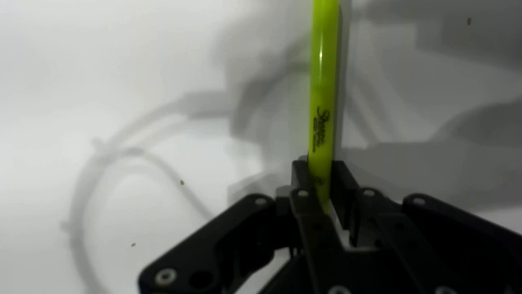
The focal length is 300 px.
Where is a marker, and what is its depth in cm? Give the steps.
Location: (324, 82)
Edges: (309, 102), (335, 103)
Span in the image = √((335 - 309)² + (103 - 102)²) = 26 px
Real span ≈ 1.3 cm
Distance from the camera = focal length · real span / span in the image = 300 · 1.3 / 26 = 15.0 cm
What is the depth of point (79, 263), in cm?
19.7
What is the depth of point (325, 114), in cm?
15.0
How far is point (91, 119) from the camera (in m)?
0.168
